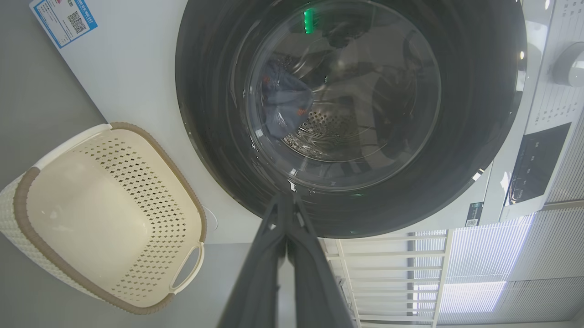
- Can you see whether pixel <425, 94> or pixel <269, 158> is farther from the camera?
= pixel <269, 158>
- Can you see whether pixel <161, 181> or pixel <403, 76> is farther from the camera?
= pixel <161, 181>
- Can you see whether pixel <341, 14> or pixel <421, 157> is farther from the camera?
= pixel <421, 157>
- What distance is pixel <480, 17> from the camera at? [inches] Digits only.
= 9.2
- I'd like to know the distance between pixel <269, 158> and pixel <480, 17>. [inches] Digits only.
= 13.7
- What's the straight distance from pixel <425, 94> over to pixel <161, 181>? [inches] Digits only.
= 19.3
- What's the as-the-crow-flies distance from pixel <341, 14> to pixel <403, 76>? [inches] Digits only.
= 4.8
